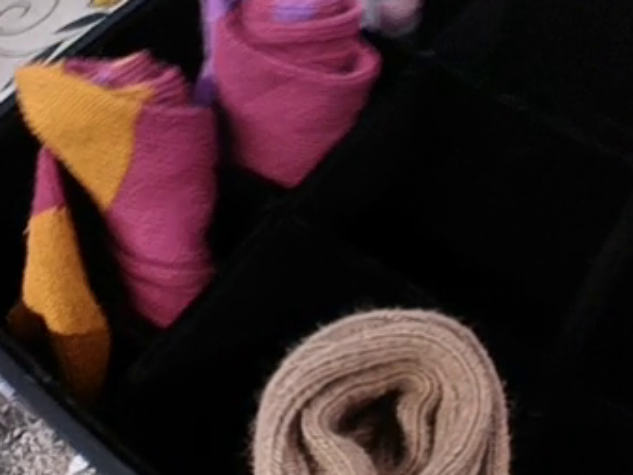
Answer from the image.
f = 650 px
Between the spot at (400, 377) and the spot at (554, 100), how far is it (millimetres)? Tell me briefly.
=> Measured in 3D, the distance from the spot at (554, 100) to the spot at (400, 377) is 198 mm.
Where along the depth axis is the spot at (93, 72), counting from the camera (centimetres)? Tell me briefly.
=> The z-distance from the camera to the spot at (93, 72) is 16.1 cm.
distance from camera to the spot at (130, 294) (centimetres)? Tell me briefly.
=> The range from the camera to the spot at (130, 294) is 18.4 cm.
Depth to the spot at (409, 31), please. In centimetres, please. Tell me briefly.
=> The range from the camera to the spot at (409, 31) is 24.2 cm.
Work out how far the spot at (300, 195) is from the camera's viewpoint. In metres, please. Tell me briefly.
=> The camera sees the spot at (300, 195) at a depth of 0.187 m.
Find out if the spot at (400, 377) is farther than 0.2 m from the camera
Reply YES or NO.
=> NO
